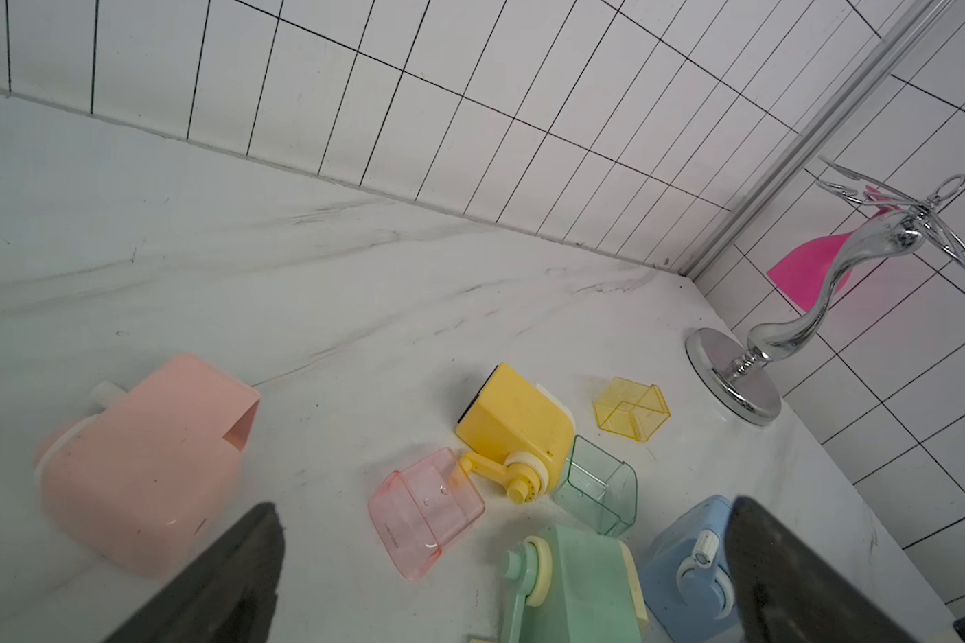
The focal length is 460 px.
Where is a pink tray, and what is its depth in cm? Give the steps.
Pixel: (423, 509)
Edges: (381, 541), (472, 481)
Size in pixels = sqrt((472 - 381)^2 + (541 - 481)^2) = 109 px
True size: about 6.5 cm
Distance = focal length * true size / size in pixels = 460 * 6.5 / 109 = 27.4 cm
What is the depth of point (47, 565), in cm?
20.6
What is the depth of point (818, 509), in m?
0.553
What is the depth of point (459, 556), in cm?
30.2
